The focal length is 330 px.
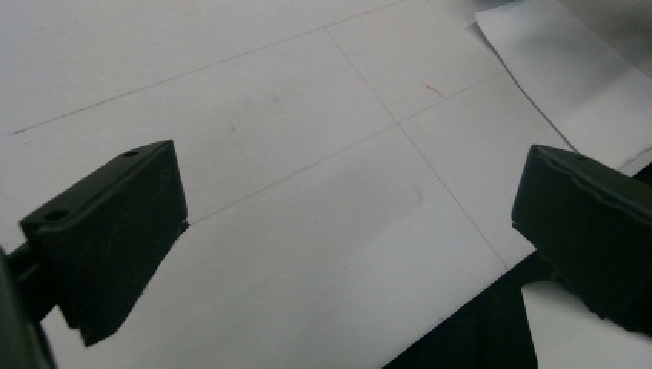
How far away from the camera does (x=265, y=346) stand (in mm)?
153

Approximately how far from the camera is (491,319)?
18.1 centimetres

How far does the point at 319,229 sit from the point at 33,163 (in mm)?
153

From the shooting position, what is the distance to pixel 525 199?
0.080 metres

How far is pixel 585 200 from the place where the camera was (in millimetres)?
65

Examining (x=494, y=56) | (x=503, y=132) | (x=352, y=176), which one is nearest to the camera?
(x=352, y=176)

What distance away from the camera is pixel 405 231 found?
0.185 m

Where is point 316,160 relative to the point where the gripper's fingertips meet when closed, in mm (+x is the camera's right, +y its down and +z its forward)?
(-11, -9, 88)

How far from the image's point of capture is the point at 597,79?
253 millimetres

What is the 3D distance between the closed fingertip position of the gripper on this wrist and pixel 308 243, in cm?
7.7

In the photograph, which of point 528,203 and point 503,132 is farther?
point 503,132

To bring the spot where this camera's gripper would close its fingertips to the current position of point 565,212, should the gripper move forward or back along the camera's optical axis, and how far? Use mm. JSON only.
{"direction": "back", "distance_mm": 37}

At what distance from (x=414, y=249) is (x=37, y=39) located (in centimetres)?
25.8

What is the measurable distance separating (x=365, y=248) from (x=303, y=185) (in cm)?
4.8

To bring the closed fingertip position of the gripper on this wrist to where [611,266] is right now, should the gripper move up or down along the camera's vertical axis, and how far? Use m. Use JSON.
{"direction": "down", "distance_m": 0.020}

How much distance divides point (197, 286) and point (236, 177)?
2.35 inches

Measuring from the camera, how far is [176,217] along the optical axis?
0.087m

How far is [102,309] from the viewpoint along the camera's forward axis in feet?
0.206

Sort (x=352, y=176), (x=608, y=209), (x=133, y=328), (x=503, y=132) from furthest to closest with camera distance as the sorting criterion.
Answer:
1. (x=503, y=132)
2. (x=352, y=176)
3. (x=133, y=328)
4. (x=608, y=209)

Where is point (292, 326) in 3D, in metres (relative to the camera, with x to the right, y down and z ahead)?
(-0.016, 0.067, 0.158)

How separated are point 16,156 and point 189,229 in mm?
100

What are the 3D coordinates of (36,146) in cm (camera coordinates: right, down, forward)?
(-15.4, -2.0, 17.6)

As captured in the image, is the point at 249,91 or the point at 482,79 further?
the point at 482,79

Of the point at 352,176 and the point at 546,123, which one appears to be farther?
the point at 546,123

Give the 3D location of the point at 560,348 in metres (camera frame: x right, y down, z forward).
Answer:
(0.135, 0.094, 0.191)

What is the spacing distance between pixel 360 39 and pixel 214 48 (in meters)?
0.102

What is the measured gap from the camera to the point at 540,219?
3.02 inches
